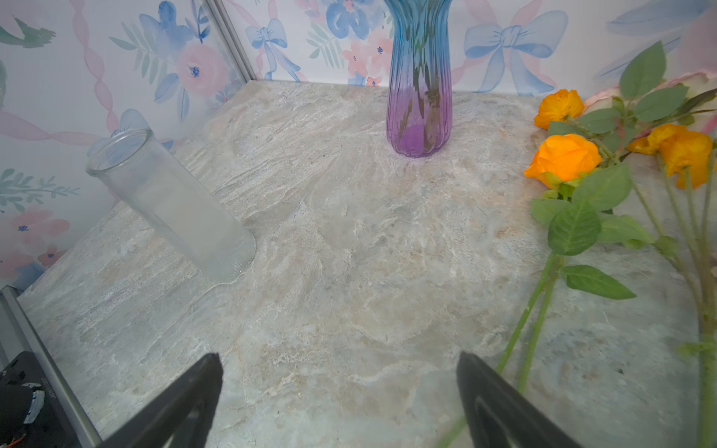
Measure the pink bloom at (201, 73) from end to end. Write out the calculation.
Actual span ≈ 12.6 cm
Edges: (195, 93), (210, 47)
Span in the image = √((210 - 195)² + (93 - 47)²) = 48 px
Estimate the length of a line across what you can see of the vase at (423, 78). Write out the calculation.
Actual span ≈ 8.2 cm
Edges: (390, 78), (450, 78)
Span in the image = 450 - 390 = 60 px
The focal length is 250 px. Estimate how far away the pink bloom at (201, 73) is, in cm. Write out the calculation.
Distance = focal length · actual span / span in the image = 250 · 12.6 / 48 = 65.6 cm
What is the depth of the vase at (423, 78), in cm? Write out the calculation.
Distance = focal length · actual span / span in the image = 250 · 8.2 / 60 = 34.2 cm
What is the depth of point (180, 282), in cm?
39.8
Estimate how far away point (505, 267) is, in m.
0.294
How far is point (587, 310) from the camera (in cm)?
25.4
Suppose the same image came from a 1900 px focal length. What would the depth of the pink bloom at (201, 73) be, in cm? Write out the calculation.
Distance = focal length · actual span / span in the image = 1900 · 12.6 / 48 = 498.8 cm
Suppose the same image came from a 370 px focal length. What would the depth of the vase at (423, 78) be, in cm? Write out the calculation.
Distance = focal length · actual span / span in the image = 370 · 8.2 / 60 = 50.6 cm
